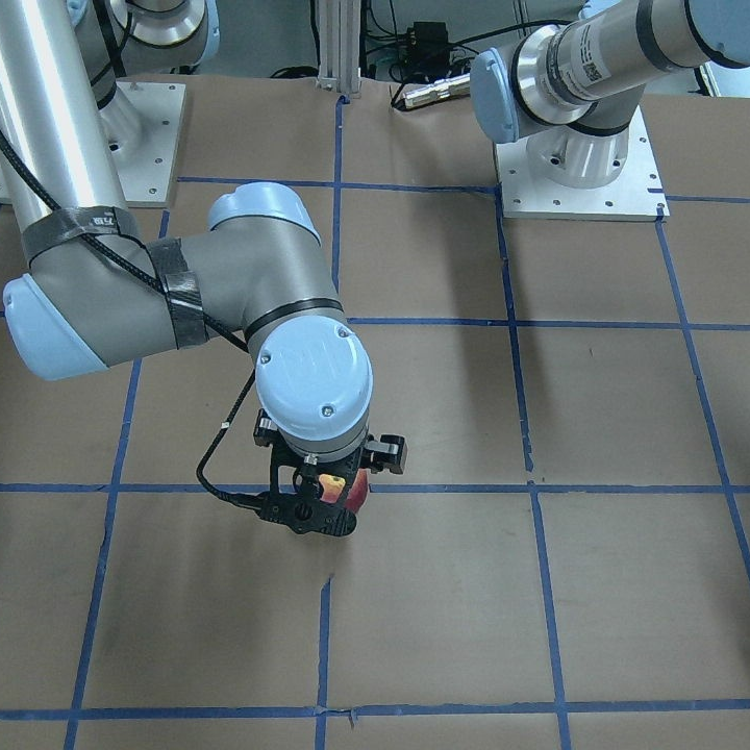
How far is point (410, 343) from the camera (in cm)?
95.4
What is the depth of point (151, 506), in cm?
83.3
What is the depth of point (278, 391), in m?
0.473
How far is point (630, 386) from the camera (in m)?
0.944
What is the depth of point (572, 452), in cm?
89.4
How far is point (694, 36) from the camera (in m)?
0.624
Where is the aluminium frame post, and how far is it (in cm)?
(339, 23), 109.2 cm
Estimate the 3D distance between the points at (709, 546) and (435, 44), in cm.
188.0
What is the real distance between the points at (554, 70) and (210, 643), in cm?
73.4
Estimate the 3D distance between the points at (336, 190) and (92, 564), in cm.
61.8
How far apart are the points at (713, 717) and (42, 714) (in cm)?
67.8
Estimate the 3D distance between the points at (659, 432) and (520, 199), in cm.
40.5
